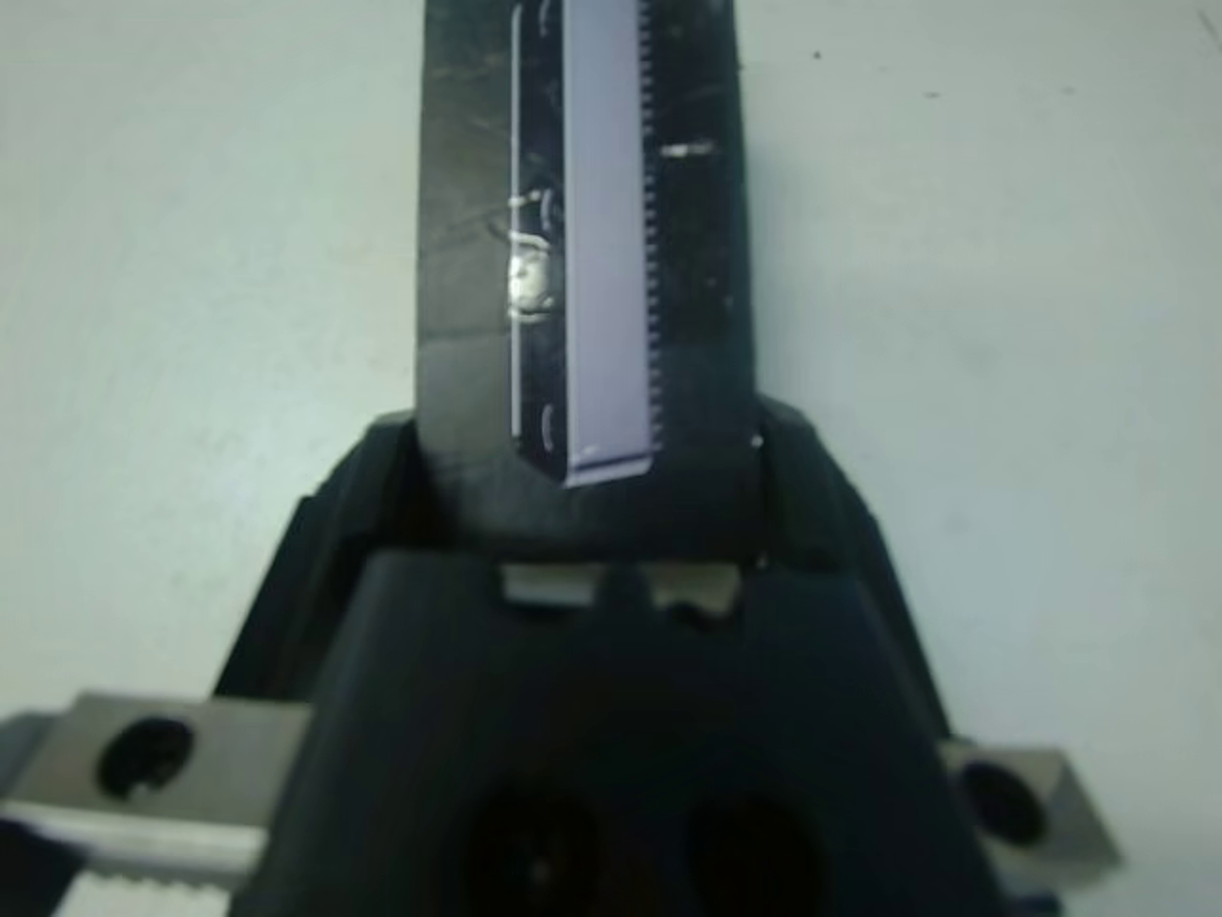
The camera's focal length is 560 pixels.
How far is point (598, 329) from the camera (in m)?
0.09
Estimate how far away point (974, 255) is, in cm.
12.6
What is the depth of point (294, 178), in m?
0.15
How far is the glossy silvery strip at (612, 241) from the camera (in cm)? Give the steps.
Physical size ≈ 1.3 cm
Edge pixels: (565, 242), (643, 241)
Size in the image = √((643 - 565)² + (242 - 241)²) = 78 px
Depth = focal length · physical size / size in the image = 560 · 1.3 / 78 = 9.3 cm
